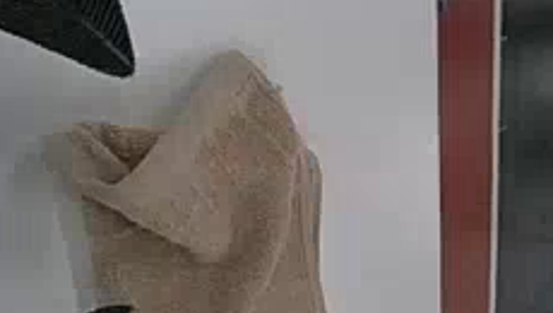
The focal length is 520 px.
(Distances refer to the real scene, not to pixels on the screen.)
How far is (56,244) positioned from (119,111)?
7.5cm

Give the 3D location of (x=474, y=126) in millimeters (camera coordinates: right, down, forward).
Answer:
(1043, -159, 2657)

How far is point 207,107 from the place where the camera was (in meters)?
0.305

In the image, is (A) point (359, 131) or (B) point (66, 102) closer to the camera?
(B) point (66, 102)

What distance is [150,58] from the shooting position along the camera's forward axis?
0.978 feet

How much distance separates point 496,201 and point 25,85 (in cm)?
313.6

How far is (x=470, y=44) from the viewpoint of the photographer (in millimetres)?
2526

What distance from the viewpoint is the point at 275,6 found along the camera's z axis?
0.359 metres

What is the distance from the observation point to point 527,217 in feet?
11.716

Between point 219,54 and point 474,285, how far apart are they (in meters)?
2.915

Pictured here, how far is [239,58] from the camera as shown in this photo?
0.325 m

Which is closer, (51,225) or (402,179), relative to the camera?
(51,225)

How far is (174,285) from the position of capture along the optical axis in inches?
11.91

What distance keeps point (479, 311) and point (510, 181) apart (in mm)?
855

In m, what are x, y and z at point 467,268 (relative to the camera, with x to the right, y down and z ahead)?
(1.059, 0.619, 2.759)

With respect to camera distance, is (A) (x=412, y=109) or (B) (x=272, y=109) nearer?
(B) (x=272, y=109)

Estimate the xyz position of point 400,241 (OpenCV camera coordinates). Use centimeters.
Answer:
(12.3, 8.4, 50.2)

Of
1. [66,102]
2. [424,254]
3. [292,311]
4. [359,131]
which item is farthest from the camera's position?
[424,254]

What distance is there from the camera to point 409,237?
51.4 cm

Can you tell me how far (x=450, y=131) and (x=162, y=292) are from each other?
2325mm

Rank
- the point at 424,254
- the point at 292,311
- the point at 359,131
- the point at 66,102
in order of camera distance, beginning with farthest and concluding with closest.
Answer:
the point at 424,254 → the point at 359,131 → the point at 292,311 → the point at 66,102

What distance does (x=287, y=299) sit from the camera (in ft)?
1.149

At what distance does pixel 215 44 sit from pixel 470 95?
98.02 inches
